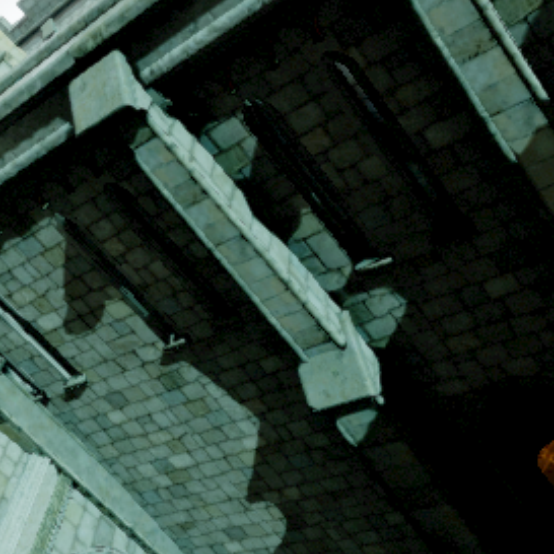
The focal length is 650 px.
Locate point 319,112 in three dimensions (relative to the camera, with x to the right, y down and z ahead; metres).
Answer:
(0.44, -1.77, 6.95)

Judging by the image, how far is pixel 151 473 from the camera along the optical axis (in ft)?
37.9

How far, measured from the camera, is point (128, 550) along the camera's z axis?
11.9 meters

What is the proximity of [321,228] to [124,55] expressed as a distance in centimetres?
311

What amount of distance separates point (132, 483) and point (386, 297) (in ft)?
19.6

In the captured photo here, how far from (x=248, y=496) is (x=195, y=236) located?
547cm

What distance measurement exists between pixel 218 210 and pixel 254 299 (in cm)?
134

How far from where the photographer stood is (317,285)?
8.51 metres

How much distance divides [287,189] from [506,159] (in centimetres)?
227

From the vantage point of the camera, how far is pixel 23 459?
10.7 meters

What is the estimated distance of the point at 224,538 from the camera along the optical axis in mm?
12241

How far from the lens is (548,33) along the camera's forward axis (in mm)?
6272

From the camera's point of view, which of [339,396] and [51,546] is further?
[51,546]

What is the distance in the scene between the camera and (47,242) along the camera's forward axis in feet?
28.0

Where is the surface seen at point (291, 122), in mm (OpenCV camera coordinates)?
(144, -1695, 7051)

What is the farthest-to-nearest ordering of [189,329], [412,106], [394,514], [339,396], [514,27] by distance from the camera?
[394,514]
[189,329]
[339,396]
[412,106]
[514,27]

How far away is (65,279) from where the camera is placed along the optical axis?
895 centimetres

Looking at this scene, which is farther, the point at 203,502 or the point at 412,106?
the point at 203,502

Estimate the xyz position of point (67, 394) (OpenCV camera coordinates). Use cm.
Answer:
(-343, 188, 1065)

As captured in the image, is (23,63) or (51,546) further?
(51,546)

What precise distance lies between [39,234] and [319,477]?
5613 mm

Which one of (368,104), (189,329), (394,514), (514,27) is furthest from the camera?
(394,514)

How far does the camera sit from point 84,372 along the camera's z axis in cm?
1024
